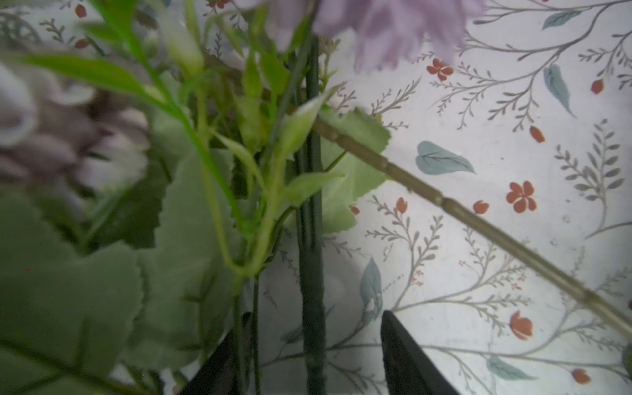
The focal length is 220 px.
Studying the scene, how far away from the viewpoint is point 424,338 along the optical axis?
0.106 m

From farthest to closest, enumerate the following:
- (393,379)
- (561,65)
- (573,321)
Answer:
(561,65)
(573,321)
(393,379)

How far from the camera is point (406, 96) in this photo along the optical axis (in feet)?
0.426

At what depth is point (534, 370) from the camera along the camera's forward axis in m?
0.103

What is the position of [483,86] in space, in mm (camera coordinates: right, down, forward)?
(99, -62, 131)

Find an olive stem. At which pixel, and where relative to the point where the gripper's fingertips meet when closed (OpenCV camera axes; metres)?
(479, 222), offset (0.084, -0.039, 0.019)

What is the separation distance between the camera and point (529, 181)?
120mm

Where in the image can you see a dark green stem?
[312,274]

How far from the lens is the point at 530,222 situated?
0.381ft

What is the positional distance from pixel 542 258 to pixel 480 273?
0.032 meters

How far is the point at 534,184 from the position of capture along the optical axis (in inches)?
4.72

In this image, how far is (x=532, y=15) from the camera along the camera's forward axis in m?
0.140

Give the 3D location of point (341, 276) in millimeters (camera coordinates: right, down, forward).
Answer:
(13, 37, 111)

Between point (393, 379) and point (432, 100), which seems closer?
point (393, 379)

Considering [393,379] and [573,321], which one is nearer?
[393,379]

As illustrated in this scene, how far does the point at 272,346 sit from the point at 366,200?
0.268ft

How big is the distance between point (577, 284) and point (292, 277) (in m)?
0.141

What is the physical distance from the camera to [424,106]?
5.06 inches

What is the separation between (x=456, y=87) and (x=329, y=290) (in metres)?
0.131
